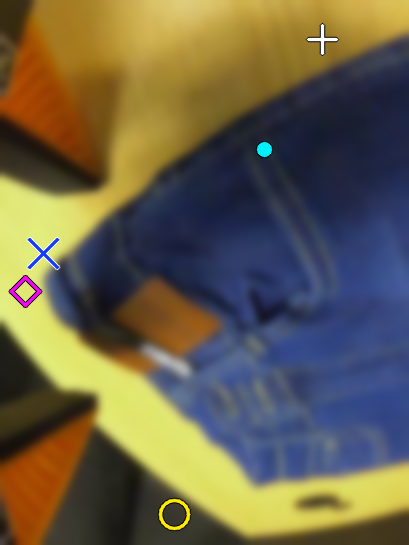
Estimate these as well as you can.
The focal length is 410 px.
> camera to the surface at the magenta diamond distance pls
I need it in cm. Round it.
20 cm.
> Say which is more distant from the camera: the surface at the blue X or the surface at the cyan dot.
The surface at the blue X.
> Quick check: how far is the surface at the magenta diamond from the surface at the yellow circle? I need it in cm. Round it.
59 cm.
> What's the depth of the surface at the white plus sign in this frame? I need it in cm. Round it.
10 cm.
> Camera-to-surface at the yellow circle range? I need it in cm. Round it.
62 cm.
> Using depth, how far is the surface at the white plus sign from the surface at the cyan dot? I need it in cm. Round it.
4 cm.
